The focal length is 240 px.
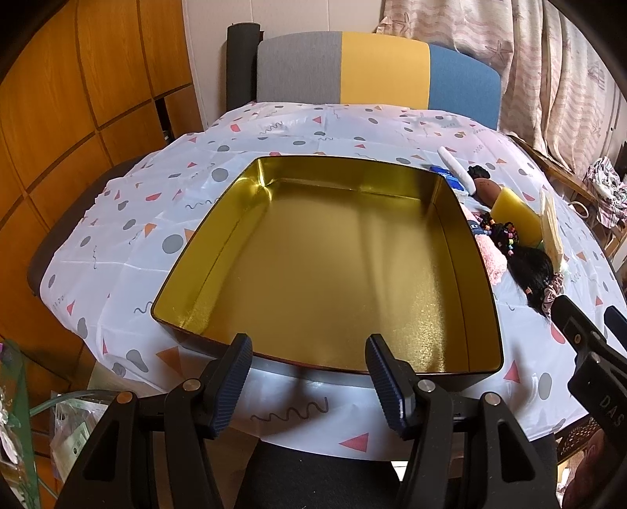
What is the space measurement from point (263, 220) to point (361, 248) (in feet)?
0.424

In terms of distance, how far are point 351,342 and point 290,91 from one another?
1061 millimetres

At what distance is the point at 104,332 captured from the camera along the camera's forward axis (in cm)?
20.5

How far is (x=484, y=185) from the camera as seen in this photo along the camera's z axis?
1.080 feet

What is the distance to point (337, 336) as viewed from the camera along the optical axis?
0.202 m

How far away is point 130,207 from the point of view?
37.0cm

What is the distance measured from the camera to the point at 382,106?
783mm

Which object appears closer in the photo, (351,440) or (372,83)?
(351,440)

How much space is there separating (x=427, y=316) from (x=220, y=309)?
0.200 meters

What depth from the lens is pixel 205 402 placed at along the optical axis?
0.066m

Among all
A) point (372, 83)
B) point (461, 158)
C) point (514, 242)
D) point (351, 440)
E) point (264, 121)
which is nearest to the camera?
point (351, 440)

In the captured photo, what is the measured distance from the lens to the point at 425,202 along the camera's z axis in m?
0.316

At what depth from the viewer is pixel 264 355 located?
0.467 feet

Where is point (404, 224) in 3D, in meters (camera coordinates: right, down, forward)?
(0.124, -0.063, 0.289)

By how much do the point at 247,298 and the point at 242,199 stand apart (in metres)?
0.145

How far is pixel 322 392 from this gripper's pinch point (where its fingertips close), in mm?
74

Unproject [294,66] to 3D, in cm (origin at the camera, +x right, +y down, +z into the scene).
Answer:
(-6.0, -88.6, 74.4)

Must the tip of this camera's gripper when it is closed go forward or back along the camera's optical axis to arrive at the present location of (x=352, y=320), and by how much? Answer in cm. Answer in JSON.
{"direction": "forward", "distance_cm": 8.1}

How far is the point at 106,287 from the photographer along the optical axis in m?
0.242

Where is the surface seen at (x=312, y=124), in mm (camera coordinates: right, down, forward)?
(13, -400, 557)

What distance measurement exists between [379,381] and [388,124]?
2.455 ft

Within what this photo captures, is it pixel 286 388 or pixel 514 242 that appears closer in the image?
pixel 286 388

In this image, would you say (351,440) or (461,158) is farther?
(461,158)

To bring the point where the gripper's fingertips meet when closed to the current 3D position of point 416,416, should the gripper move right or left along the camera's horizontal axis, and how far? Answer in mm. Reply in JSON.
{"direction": "right", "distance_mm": 36}

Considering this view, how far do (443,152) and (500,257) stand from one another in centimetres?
25.1

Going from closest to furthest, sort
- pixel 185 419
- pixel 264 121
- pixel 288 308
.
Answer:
pixel 185 419
pixel 288 308
pixel 264 121

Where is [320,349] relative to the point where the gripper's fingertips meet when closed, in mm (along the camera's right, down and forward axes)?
(11, 29, 64)
